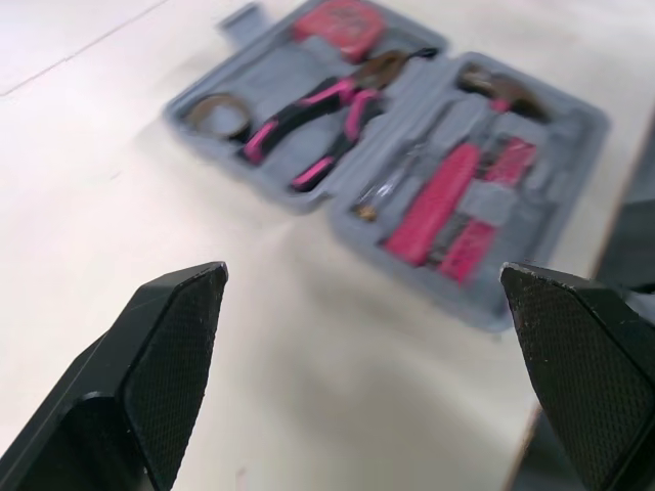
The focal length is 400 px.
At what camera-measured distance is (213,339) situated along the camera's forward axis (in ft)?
0.30

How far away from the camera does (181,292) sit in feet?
0.25

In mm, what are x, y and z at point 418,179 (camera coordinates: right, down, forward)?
(56, -43, 260)

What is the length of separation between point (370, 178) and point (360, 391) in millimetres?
123

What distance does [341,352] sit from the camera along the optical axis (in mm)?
206

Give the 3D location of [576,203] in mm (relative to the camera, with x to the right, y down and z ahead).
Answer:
(154, -27, 251)

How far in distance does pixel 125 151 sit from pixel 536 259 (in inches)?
10.17

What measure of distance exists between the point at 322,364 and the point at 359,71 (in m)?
0.21

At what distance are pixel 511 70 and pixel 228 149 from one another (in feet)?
0.72

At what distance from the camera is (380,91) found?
28.9cm

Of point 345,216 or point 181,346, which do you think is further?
point 345,216

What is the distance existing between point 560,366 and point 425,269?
0.467 feet

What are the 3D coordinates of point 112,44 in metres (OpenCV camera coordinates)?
(-0.168, -0.155, 0.308)

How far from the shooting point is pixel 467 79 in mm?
302

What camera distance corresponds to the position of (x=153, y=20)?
326mm

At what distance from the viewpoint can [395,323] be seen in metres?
0.22

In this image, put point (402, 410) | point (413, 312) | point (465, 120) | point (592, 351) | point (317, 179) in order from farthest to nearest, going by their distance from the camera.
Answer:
point (465, 120), point (317, 179), point (413, 312), point (402, 410), point (592, 351)

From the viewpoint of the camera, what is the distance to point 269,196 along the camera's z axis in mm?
246

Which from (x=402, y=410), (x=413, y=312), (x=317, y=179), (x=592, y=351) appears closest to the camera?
(x=592, y=351)

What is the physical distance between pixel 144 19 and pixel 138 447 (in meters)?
0.36

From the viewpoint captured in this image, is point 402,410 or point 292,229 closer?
point 402,410

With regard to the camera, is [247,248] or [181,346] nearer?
[181,346]

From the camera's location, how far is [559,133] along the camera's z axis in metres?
0.29
